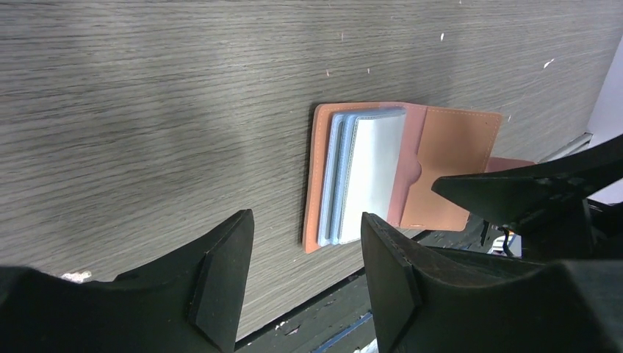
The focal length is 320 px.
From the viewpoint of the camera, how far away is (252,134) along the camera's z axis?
0.572 feet

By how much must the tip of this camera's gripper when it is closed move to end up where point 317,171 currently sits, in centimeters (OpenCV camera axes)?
(0.7, -2.2, 5.6)

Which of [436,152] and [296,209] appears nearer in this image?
[296,209]

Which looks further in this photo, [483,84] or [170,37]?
[483,84]

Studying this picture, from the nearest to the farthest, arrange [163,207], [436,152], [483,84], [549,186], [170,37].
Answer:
[170,37]
[163,207]
[549,186]
[436,152]
[483,84]

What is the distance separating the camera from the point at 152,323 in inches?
2.19

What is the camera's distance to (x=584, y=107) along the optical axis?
0.537 meters

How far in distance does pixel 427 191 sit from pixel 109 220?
0.219 meters

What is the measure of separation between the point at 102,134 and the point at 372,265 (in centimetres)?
12.3

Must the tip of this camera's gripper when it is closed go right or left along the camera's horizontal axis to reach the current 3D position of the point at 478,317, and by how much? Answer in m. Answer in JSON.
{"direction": "right", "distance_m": 0.030}

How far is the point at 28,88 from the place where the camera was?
0.113m

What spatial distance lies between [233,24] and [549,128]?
506mm

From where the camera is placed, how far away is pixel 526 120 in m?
0.403

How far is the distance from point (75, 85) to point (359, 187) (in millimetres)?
167

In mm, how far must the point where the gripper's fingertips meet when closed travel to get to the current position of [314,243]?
86

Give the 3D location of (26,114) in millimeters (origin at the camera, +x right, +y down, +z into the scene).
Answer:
(-104, -23, 115)

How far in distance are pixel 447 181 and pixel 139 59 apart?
0.205 m

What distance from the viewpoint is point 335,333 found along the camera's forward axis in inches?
11.78

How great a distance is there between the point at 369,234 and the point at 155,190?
10.4 centimetres

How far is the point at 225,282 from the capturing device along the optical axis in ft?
0.331

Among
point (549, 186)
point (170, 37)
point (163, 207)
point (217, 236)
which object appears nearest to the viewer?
point (217, 236)

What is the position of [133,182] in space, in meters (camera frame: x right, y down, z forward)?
(-0.082, 0.002, 0.146)

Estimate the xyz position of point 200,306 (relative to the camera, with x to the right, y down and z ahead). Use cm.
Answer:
(-2.8, 3.2, 7.9)

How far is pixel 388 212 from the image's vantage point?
0.261 metres

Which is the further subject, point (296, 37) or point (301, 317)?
point (301, 317)

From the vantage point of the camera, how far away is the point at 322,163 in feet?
0.674

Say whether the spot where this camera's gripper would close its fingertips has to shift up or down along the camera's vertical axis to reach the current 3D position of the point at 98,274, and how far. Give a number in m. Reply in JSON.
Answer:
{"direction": "down", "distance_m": 0.028}
